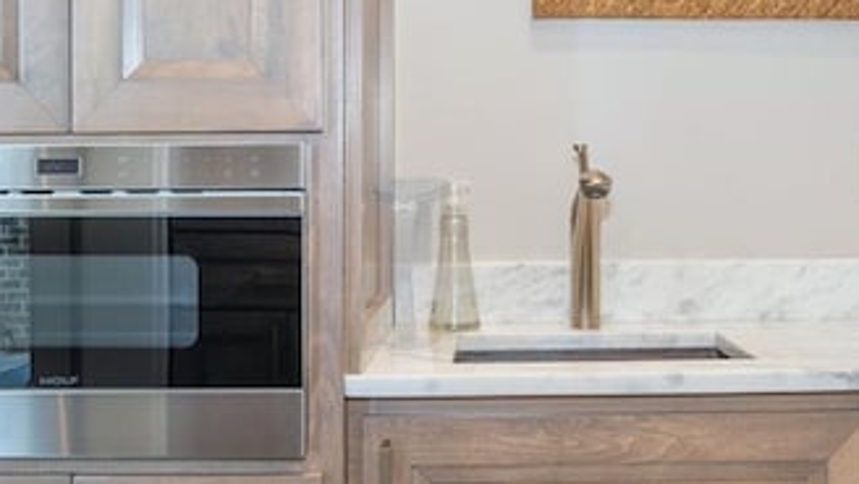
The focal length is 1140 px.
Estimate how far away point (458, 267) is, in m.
1.870
